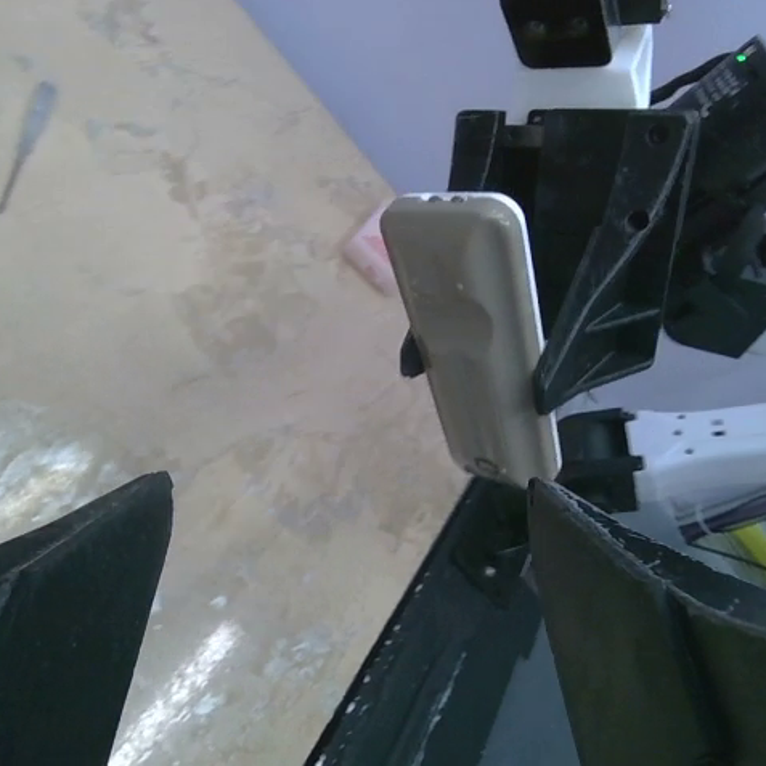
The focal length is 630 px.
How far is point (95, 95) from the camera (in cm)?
53.3
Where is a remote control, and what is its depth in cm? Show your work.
Pixel: (472, 349)
Edge pixels: (418, 349), (541, 326)
Size in pixels = √((541 - 418)² + (349 - 326)²) = 125 px
True size ≈ 4.6 cm
Depth = focal length × true size / size in pixels = 630 × 4.6 / 125 = 23.2 cm
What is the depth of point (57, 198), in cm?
46.1
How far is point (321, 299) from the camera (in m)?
0.598
